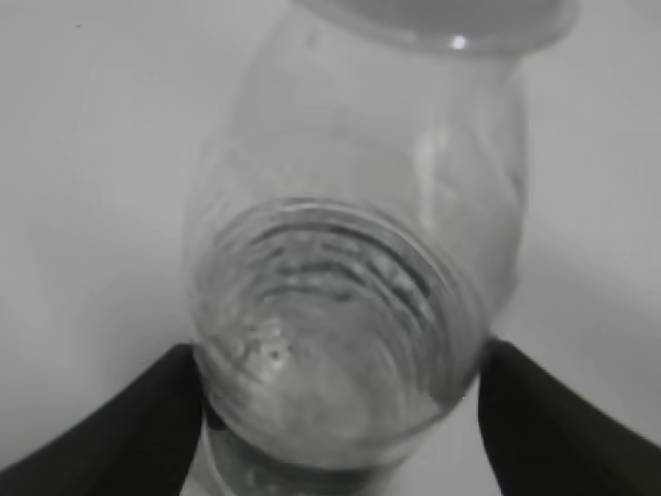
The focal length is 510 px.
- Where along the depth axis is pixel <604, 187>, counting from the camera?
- Roughly 10.3 inches.
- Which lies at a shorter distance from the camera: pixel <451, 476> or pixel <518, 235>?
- Pixel <451, 476>.
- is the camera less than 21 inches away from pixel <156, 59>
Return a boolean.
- True
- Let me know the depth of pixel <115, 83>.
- Roughly 8.3 inches.
